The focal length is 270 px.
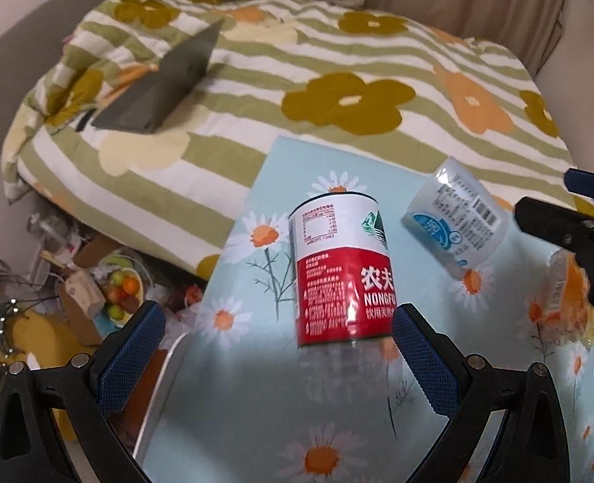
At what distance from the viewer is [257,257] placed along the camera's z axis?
0.666ft

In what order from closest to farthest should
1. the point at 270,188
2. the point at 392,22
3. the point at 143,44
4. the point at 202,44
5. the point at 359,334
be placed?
the point at 359,334 → the point at 270,188 → the point at 202,44 → the point at 143,44 → the point at 392,22

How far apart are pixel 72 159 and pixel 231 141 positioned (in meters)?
0.449

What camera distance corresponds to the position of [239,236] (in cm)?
20.8

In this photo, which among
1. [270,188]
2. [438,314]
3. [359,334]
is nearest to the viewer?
[359,334]

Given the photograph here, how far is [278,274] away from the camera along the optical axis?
199mm

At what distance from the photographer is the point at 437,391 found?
7.1 cm

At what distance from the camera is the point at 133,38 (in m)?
0.566

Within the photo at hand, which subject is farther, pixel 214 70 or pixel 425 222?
pixel 214 70

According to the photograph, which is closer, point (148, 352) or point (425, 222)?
point (148, 352)

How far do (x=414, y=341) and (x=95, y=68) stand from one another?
0.975m

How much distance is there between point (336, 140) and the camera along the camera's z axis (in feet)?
1.554

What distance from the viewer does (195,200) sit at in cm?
48.2

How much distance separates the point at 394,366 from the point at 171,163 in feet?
1.669

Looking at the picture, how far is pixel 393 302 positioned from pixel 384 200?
0.110 metres

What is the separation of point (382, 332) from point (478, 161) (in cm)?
53.2

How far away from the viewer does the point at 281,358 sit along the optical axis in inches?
6.88

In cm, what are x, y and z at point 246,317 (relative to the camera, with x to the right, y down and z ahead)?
(-3.5, 5.5, 18.5)

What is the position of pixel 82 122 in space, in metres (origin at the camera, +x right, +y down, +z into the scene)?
(-0.599, -0.328, 0.517)

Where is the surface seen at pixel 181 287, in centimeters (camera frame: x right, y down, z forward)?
(-33.6, 13.9, 72.7)

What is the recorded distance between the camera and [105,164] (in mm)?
479

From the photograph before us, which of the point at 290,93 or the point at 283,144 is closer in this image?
the point at 283,144

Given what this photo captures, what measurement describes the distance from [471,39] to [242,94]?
3.867ft
